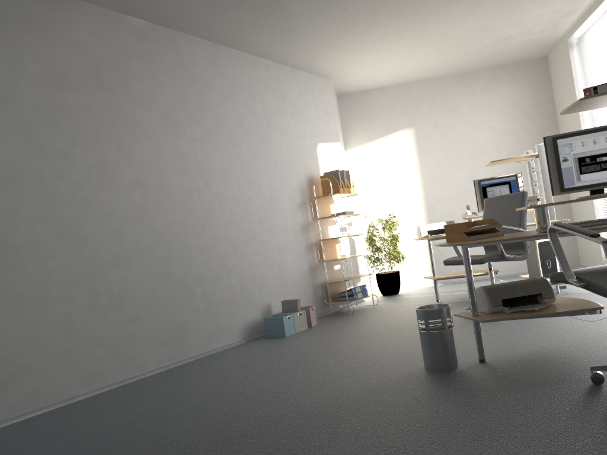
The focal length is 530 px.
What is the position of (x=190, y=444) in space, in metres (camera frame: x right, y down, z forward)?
(-0.53, 1.02, 2.47)

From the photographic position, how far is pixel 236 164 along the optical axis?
5317 mm

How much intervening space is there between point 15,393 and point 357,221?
5.28m

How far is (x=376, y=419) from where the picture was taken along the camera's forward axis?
2.44 meters

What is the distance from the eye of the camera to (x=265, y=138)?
5762mm

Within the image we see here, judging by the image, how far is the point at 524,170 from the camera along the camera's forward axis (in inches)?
292

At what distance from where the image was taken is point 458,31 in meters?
5.94

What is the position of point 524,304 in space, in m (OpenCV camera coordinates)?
(1.35, 0.47, 3.20)

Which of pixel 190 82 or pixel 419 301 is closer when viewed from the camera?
pixel 190 82

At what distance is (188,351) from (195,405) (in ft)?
4.73

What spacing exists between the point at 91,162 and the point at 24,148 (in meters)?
0.50

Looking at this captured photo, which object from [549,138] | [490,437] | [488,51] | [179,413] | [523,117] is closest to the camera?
[490,437]

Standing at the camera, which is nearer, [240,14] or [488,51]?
[240,14]

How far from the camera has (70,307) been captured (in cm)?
372

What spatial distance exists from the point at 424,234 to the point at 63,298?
3930 mm

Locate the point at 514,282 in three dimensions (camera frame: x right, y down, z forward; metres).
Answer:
(1.30, 0.34, 3.25)

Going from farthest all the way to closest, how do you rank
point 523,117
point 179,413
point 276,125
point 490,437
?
1. point 523,117
2. point 276,125
3. point 179,413
4. point 490,437

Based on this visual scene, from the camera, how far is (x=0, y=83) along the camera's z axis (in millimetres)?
3532

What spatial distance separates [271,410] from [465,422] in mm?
1032

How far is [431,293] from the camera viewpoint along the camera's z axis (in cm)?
675

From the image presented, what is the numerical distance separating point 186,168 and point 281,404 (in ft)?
8.50

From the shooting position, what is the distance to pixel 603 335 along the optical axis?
11.2 feet

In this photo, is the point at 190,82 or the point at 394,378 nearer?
the point at 394,378
